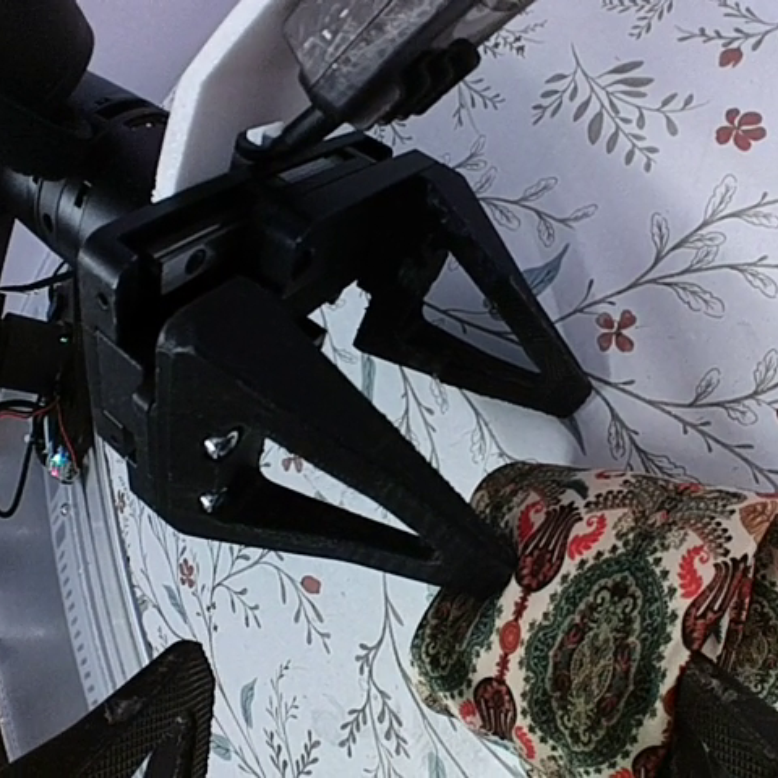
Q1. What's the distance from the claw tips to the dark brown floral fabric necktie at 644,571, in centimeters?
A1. around 4.4 centimeters

